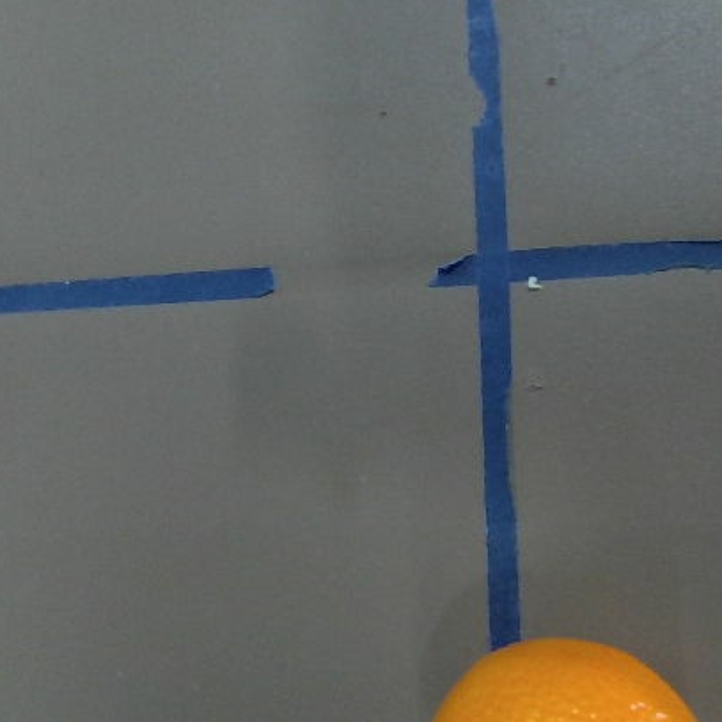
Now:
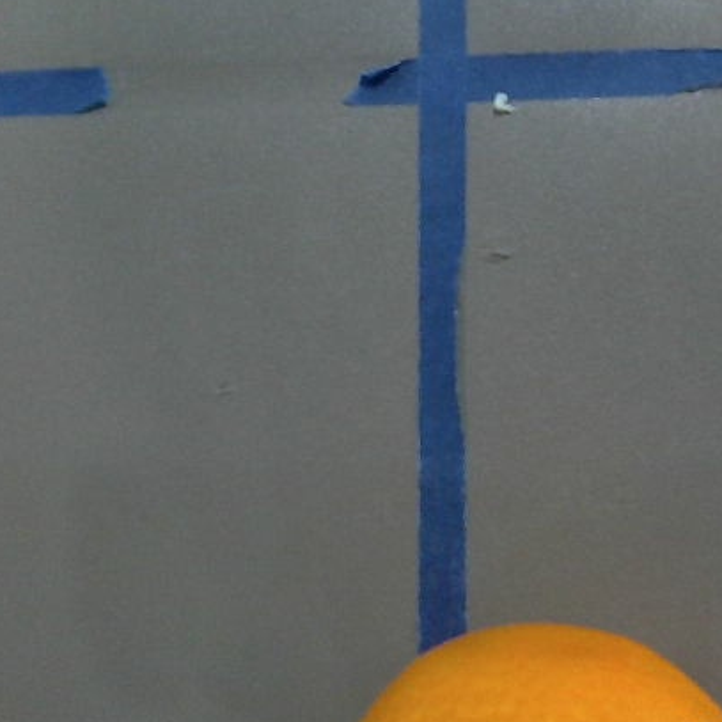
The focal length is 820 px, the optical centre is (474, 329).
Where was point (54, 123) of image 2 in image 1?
[241, 304]
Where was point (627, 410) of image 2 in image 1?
[625, 492]
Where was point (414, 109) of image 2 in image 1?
[474, 288]
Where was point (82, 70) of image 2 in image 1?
[258, 269]
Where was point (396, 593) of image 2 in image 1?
[473, 617]
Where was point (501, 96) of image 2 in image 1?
[532, 278]
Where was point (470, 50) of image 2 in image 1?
[511, 247]
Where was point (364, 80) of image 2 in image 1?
[441, 270]
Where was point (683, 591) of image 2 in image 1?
[668, 617]
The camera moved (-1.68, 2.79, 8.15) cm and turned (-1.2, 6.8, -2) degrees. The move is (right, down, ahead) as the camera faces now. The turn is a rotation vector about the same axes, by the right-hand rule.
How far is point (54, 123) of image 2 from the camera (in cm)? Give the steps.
In image 1: (241, 304)
Lens distortion: small
Corrected for the turn = (241, 304) rotated by (1.2, -6.8, 2) degrees = (133, 275)
Shift in y = 275 - 123 = 152 px
Pixels from centre = 275 - 329 = -54 px
Depth = (focal length * move down - pixels from centre * move ahead) / shift = (820 * 2.79 - (-54) * 8.15) / 152 = (2287.8 - (-440.1)) / 152 = 2727.9 / 152 = 17.9 cm
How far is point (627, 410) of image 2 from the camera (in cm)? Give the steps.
In image 1: (625, 492)
Lens distortion: small
Corrected for the turn = (625, 492) rotated by (1.2, -6.8, 2) degrees = (520, 475)
Shift in x = 520 - 627 = -107 px
Pixels from centre = 520 - 474 = 46 px
Depth = (focal length * move right - pixels from centre * move ahead) / shift = (820 * (-1.68) - 46 * 8.15) / (-107) = (-1377.6 - 374.9) / (-107) = -1752.5 / (-107) = 16.4 cm
